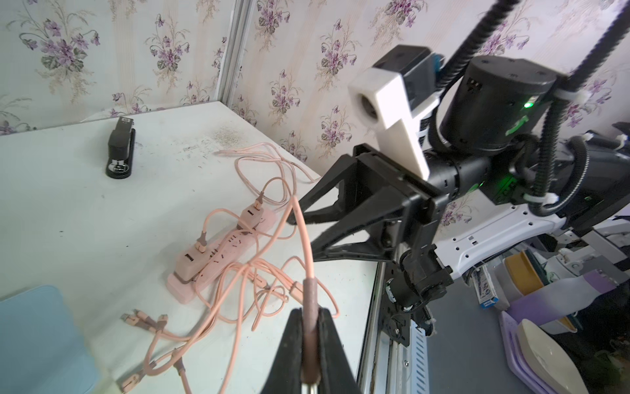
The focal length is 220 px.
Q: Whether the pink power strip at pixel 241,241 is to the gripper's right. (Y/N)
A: N.
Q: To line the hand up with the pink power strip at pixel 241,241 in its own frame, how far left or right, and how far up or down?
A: Left by 5.1 inches, down by 6.6 inches.
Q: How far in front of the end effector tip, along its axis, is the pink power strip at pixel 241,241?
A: Roughly 10.4 inches.
